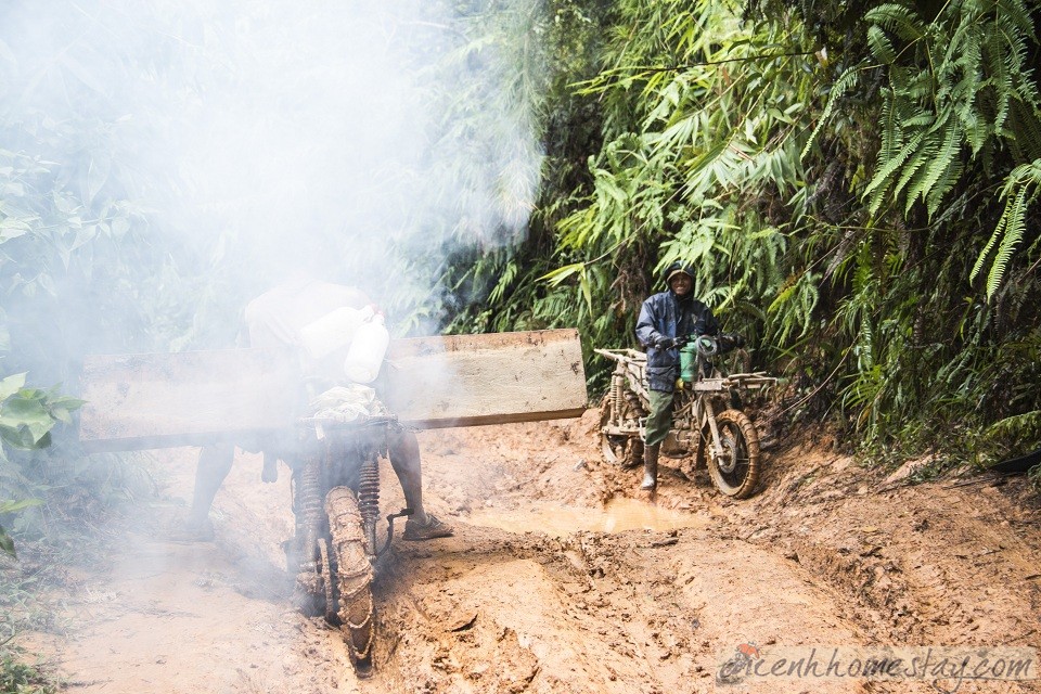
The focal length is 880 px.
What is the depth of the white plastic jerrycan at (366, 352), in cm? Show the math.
Edge pixels: (379, 313), (356, 383)
Physical size: about 39.2 cm
Apparent size = sqrt((379 - 356)^2 + (383 - 313)^2) = 74 px
Distance from the camera = focal length * physical size / apparent size = 880 * 39.2 / 74 = 466.2 cm
